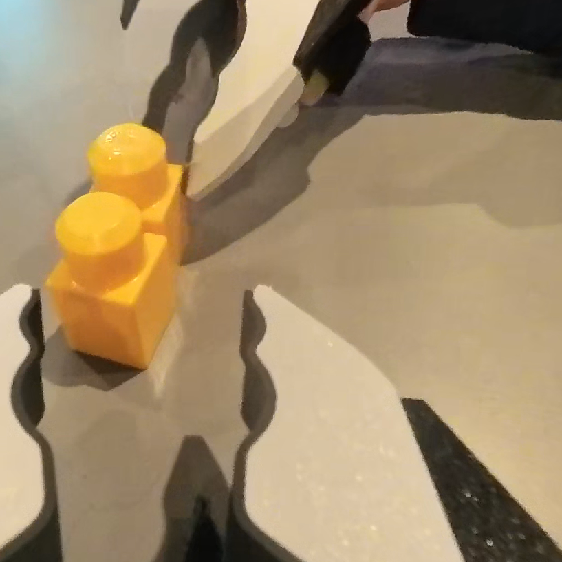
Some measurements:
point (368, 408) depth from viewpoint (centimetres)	10
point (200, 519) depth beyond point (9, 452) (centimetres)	9
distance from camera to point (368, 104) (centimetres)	31
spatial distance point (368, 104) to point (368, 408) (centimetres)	24
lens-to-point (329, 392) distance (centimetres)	10
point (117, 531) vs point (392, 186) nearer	point (117, 531)
